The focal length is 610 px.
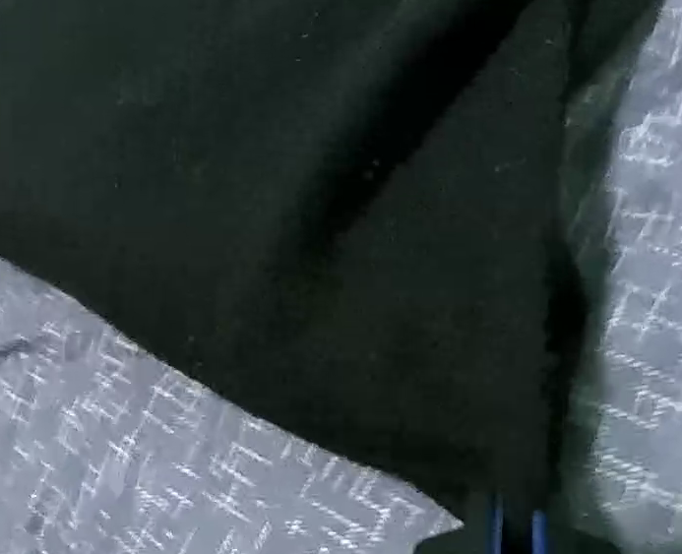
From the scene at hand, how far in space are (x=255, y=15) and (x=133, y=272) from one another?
0.335 feet

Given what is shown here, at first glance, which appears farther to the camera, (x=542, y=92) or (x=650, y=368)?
(x=542, y=92)

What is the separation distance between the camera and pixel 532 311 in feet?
0.423

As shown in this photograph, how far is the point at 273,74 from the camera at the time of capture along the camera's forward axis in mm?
193

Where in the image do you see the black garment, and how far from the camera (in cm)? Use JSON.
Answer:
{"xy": [319, 74], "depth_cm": 18.3}

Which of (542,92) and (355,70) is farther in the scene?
(355,70)

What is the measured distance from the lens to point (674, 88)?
0.504 ft

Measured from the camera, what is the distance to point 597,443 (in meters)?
0.123

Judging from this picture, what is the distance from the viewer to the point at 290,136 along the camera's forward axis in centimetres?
17.6

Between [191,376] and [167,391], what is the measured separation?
1.0cm

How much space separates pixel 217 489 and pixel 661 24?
0.195m

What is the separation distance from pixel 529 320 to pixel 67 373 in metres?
0.158

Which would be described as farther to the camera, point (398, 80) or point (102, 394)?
point (102, 394)

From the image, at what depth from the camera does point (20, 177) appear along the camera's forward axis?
0.246m

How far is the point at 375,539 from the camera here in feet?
0.443

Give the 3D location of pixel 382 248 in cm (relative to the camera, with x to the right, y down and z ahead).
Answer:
(1.0, -0.7, 15.2)

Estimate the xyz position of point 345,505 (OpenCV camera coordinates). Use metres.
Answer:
(-0.001, 0.055, 0.142)

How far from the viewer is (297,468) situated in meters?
0.151
